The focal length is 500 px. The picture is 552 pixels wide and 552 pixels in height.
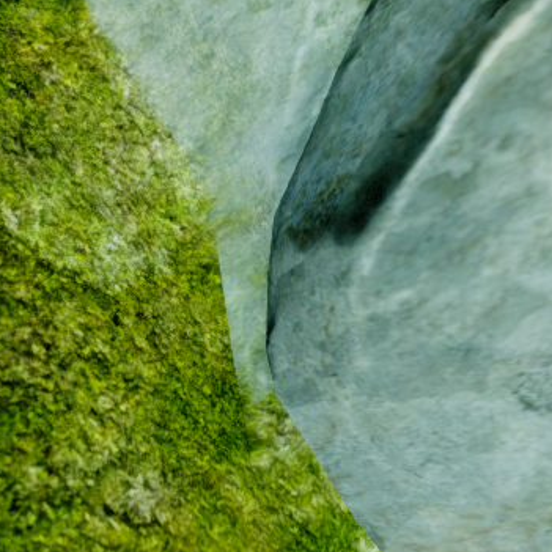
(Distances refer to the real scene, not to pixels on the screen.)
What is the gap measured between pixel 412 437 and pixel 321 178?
49 cm

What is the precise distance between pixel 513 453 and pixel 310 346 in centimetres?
37

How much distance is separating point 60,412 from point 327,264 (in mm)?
512

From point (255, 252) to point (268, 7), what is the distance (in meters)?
0.52

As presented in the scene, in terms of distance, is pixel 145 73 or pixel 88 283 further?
pixel 145 73

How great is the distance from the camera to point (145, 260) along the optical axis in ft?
3.30

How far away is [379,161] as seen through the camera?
2.72ft

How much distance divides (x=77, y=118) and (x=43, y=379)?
0.51 m

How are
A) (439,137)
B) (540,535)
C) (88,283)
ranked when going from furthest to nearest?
1. (540,535)
2. (88,283)
3. (439,137)

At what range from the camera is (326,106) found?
1041 mm

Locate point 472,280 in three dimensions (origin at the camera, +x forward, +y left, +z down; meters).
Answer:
(0.83, -0.30, 0.00)

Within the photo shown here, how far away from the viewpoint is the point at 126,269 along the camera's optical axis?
966mm

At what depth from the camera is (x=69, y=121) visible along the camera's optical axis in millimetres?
939

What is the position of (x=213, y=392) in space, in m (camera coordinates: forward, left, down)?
(1.04, 0.13, 0.23)

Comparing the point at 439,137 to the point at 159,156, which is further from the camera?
the point at 159,156

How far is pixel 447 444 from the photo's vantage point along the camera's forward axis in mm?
953

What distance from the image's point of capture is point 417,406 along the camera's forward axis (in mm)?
941

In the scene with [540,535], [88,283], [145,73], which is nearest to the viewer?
[88,283]

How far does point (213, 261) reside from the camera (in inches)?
44.0

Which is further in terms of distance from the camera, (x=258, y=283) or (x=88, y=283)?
(x=258, y=283)

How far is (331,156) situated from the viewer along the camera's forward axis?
95 cm

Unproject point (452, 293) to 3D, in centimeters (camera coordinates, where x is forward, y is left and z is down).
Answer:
(84, -27, 2)

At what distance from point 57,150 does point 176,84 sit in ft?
1.05
